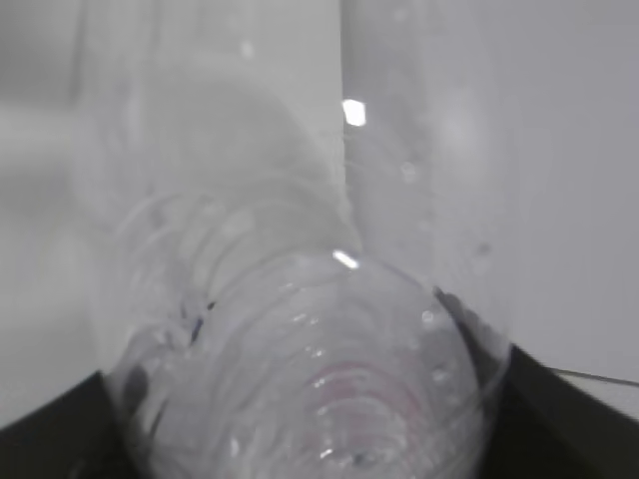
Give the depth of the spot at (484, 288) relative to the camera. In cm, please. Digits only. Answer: 32.4
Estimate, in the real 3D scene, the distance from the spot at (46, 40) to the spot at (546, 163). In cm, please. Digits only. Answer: 28.0
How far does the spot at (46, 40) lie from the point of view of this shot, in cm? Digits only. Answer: 21.7
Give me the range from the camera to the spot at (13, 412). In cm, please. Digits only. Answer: 20.4
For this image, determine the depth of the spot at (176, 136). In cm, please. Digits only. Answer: 27.0
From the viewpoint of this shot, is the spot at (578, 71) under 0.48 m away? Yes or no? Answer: Yes
